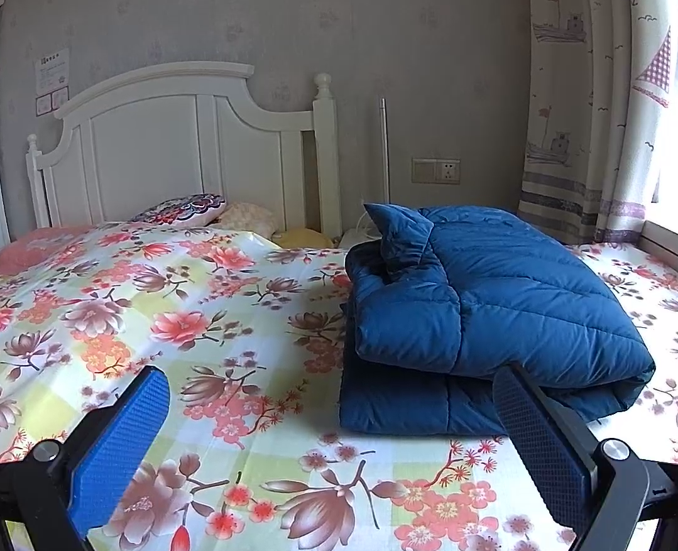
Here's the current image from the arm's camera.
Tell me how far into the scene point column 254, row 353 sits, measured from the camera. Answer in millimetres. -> about 411 millimetres
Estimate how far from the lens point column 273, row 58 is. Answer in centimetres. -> about 126.6 centimetres
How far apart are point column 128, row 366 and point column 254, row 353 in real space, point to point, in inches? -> about 5.7 inches
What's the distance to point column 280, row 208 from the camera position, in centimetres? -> about 141.9 centimetres
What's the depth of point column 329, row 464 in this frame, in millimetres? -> about 264 millimetres
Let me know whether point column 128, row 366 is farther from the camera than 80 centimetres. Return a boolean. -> false
